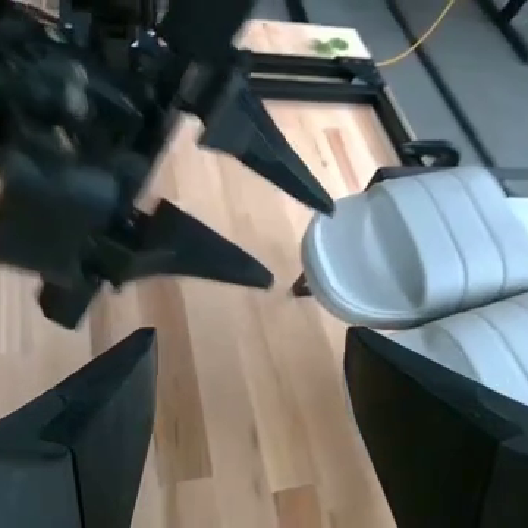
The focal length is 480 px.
the grey slides at (x=468, y=255) side-to-side offset from the fingertips	Right: 13.6cm.
the grey slides at (x=468, y=255) ahead of fingertips along the gripper's pointing direction	16.2cm.
